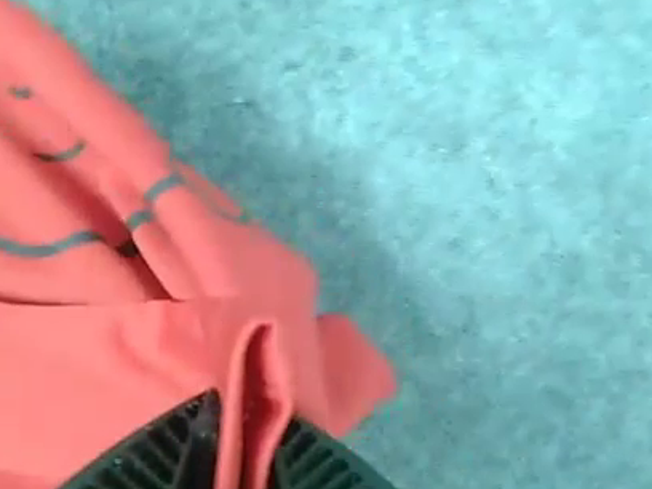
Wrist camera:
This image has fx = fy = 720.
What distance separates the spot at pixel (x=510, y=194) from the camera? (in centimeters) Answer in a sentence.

In camera coordinates, the spot at pixel (x=510, y=194) has a depth of 24.3 cm.

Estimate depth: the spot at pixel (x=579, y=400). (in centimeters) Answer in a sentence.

The spot at pixel (x=579, y=400) appears at a camera distance of 24.5 cm.

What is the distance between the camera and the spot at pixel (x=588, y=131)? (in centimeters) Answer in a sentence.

Relative to the camera, the spot at pixel (x=588, y=131) sits at a depth of 24.9 cm.

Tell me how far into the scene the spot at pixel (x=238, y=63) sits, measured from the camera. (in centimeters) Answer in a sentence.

The range from the camera to the spot at pixel (x=238, y=63) is 22.7 cm.

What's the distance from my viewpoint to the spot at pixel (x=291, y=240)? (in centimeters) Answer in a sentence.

The z-distance from the camera to the spot at pixel (x=291, y=240) is 22.8 cm.

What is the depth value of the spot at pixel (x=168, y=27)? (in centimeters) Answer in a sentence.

The distance from the camera to the spot at pixel (x=168, y=27) is 22.3 cm.

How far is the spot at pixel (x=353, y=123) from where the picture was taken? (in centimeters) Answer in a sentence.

The spot at pixel (x=353, y=123) is at a depth of 23.3 cm.

